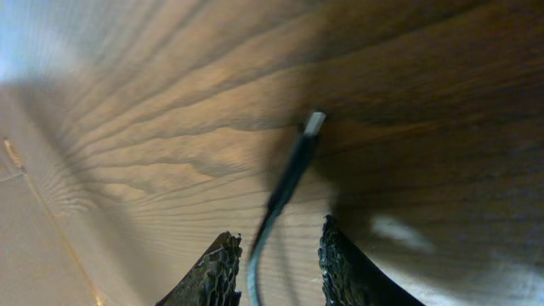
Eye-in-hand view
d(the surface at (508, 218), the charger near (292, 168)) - 58 mm
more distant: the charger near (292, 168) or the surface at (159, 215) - the surface at (159, 215)
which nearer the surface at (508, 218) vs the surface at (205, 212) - the surface at (508, 218)
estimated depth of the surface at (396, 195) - 75 mm
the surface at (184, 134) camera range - 132 mm
